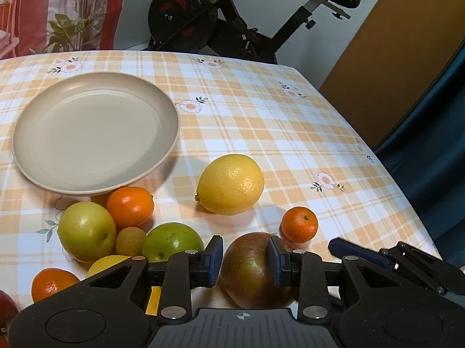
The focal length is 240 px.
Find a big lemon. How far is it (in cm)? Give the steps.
Location: (230, 186)
Edge pixels: (201, 175), (261, 193)
Span in the image = sqrt((261 - 201)^2 + (193 - 175)^2) = 63 px
True span: about 5.6 cm
Distance = focal length * true span / span in the image = 240 * 5.6 / 63 = 21.3 cm
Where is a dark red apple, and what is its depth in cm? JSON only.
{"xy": [246, 272], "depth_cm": 14.5}
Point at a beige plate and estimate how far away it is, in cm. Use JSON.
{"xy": [94, 133], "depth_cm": 23.0}
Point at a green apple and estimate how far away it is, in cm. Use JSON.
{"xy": [87, 230], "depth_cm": 14.0}
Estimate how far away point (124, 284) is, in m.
0.071
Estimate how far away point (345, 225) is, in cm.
29.5
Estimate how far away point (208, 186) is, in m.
0.206
